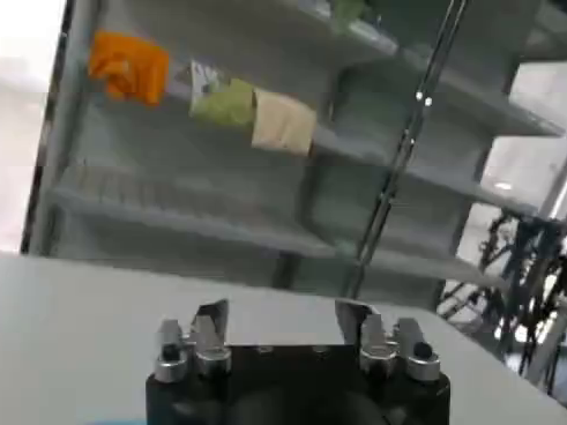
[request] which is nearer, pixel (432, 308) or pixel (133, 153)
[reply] pixel (133, 153)
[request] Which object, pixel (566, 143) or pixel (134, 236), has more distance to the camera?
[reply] pixel (566, 143)
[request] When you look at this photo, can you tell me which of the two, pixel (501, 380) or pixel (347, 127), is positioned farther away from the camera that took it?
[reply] pixel (347, 127)
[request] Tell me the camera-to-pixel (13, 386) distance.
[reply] 29 centimetres
